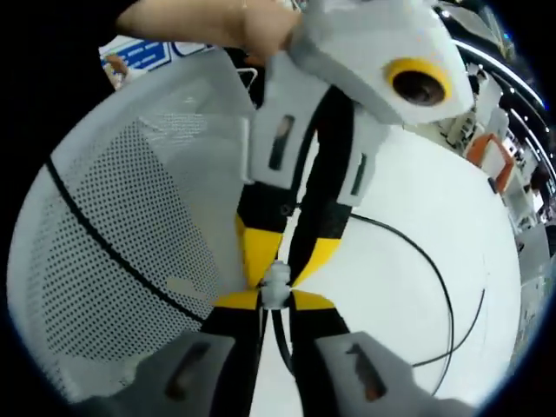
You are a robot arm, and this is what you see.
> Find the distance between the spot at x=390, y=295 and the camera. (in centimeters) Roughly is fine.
around 21 centimeters
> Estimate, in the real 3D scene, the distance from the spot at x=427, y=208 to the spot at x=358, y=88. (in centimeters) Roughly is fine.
around 38 centimeters
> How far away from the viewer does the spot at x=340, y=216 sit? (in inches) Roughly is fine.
around 4 inches
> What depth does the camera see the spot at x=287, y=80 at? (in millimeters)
around 67 millimeters
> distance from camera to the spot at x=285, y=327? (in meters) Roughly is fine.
around 0.19 meters
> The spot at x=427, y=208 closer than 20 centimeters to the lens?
no
